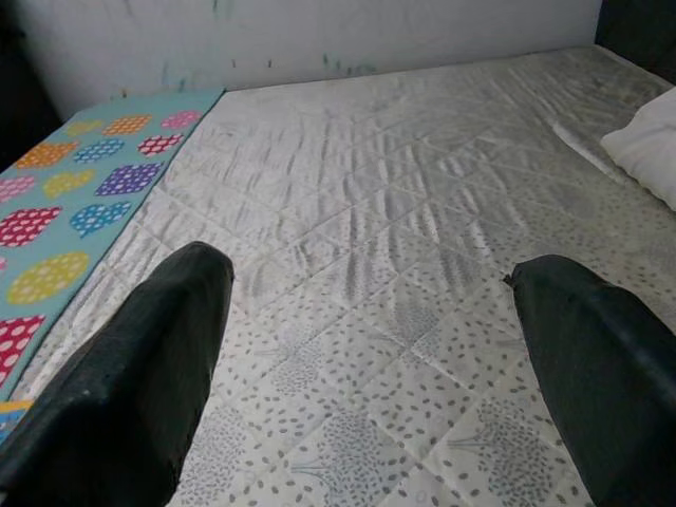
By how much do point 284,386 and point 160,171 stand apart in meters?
0.732

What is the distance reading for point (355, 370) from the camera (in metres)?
0.516

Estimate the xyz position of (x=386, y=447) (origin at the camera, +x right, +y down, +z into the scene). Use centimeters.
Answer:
(4.8, 20.3, 43.8)

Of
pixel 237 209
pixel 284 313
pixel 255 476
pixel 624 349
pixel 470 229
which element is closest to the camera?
pixel 624 349

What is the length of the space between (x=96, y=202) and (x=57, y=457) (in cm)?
105.0

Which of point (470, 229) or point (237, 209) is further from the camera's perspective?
point (237, 209)

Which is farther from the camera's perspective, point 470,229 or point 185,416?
point 470,229

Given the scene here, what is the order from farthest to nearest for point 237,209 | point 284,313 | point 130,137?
point 130,137
point 237,209
point 284,313

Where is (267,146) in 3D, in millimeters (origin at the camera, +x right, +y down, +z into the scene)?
(-178, -255, 1066)

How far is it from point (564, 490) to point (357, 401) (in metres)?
0.211

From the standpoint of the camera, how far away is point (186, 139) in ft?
3.861

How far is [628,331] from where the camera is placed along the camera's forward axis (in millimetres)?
68

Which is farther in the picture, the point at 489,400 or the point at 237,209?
the point at 237,209

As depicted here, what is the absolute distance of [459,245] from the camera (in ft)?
2.212

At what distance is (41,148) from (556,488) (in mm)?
1449

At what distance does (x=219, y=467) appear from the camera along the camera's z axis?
445 millimetres

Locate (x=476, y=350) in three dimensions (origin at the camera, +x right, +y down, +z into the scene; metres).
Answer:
(0.166, 0.122, 0.516)

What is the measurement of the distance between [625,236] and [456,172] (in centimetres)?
31.3

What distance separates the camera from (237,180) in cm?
94.6

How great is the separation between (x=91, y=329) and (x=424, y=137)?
0.768 m

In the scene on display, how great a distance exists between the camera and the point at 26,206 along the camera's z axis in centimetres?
99.0

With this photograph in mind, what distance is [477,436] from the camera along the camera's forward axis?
433mm

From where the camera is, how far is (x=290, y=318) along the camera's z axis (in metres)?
0.597
